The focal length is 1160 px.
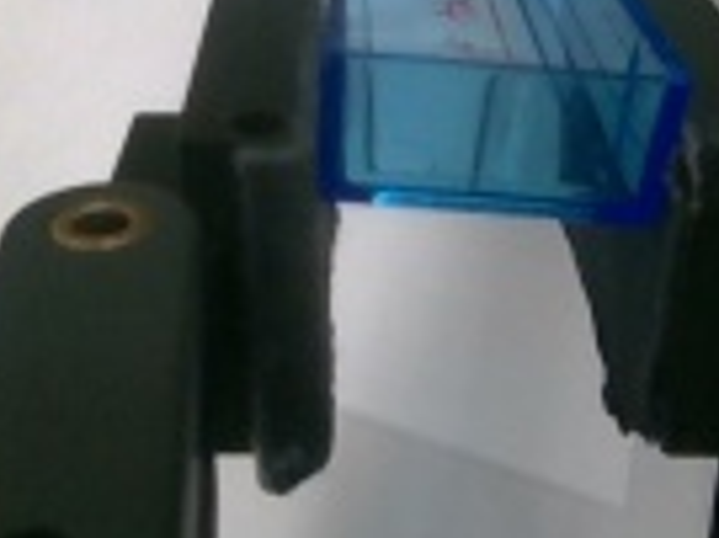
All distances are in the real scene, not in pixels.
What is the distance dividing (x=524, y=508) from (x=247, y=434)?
5.02 inches

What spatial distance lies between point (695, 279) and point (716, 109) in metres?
0.013

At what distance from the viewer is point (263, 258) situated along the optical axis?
0.084m

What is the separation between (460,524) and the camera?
0.671 ft

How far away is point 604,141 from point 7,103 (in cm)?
15.3

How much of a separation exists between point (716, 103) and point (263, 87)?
0.035 metres

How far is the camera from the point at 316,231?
84 millimetres

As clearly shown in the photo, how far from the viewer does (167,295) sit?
0.071 meters

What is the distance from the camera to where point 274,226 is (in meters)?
0.083

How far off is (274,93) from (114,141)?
0.133 m

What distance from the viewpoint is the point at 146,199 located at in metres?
0.080

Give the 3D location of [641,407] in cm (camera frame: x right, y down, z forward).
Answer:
(2.3, 1.1, 9.4)

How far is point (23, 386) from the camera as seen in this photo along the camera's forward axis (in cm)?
6.3

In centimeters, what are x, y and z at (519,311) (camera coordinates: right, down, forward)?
(3.1, 0.8, 22.5)

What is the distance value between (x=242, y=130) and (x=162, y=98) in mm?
143

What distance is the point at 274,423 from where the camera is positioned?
3.54 inches

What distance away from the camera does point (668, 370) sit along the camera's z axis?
0.296 ft

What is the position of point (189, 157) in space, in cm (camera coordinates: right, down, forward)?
(-1.2, -0.8, 8.3)
